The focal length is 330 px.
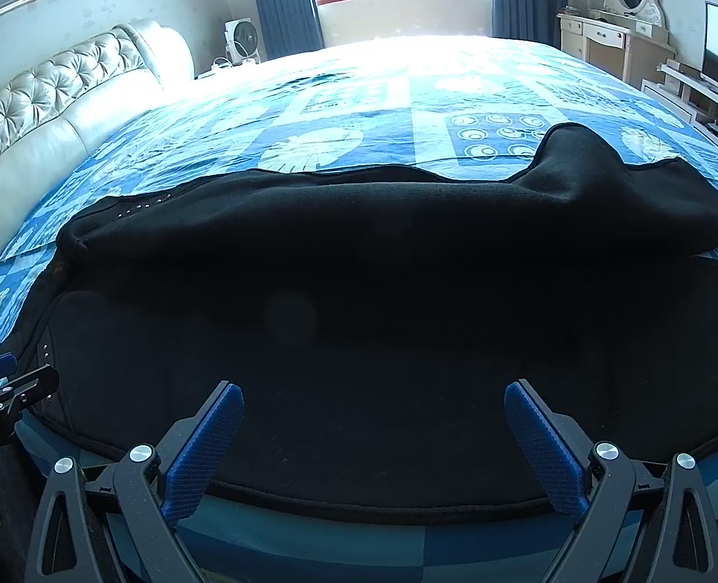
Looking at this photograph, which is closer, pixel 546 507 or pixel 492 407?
pixel 546 507

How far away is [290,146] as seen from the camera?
36.5cm

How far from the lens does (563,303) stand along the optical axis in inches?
5.89

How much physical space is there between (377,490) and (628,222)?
202mm

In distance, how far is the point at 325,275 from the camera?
19.4 cm

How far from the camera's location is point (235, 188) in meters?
0.259

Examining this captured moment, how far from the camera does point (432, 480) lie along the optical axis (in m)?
0.110

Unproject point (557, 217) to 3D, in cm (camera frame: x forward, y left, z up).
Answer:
(15.2, -10.9, 4.2)

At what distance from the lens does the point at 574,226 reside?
0.151 metres

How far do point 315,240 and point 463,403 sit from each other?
0.125m

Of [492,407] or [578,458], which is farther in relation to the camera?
[492,407]

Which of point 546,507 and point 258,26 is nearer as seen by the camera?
point 546,507

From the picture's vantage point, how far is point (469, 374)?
0.138 m

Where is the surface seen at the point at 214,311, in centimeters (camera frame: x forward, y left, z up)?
(19.0, 9.1, -1.2)

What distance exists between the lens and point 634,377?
0.368ft

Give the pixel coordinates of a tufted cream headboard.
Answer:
[36, 113]

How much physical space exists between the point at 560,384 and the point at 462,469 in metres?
0.060

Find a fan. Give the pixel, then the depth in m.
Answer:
(240, 39), 1.915 m

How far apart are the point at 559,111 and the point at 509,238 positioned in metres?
0.369
